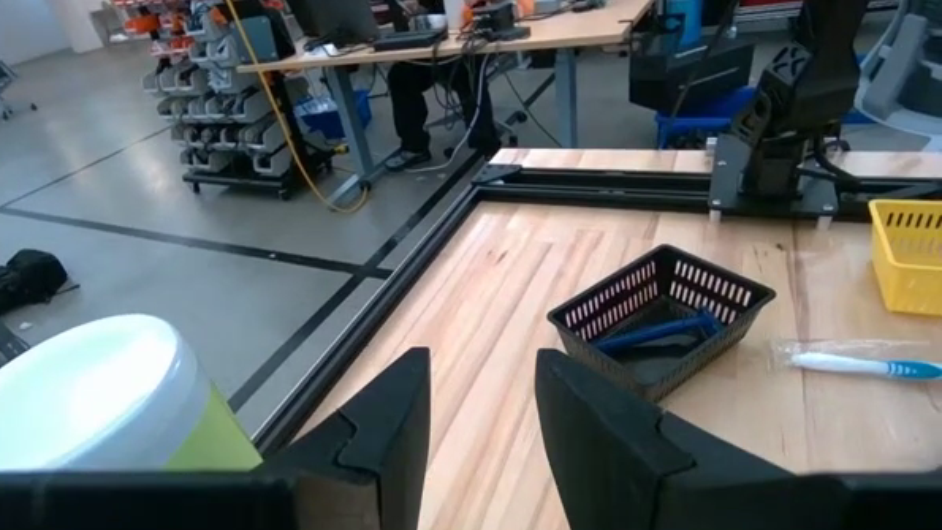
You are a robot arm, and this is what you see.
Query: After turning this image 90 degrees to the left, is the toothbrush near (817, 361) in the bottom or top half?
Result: top
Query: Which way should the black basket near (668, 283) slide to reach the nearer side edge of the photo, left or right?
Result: right
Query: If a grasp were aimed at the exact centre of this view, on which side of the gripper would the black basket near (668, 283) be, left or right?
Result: right
